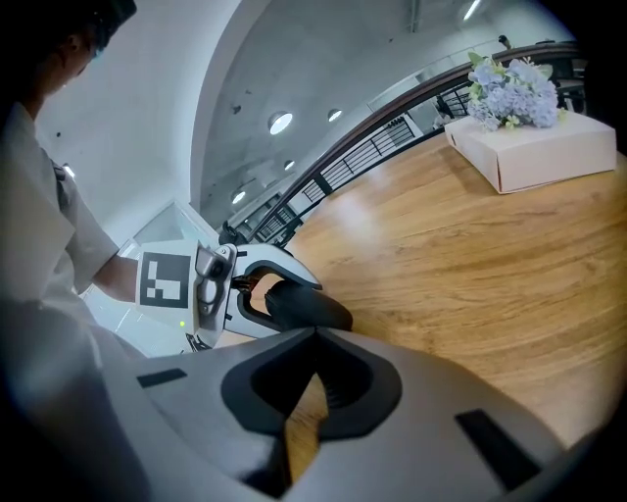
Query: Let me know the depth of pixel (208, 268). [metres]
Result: Its depth is about 0.126 metres.
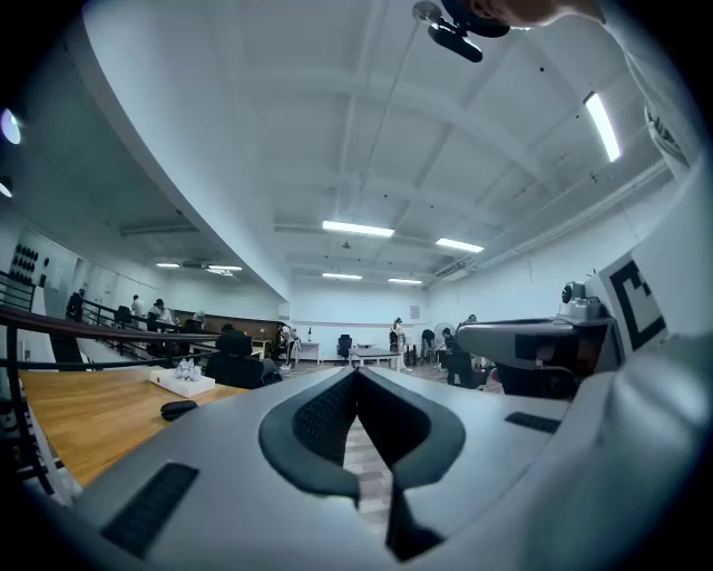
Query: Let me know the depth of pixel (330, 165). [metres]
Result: Its depth is about 2.453 metres.
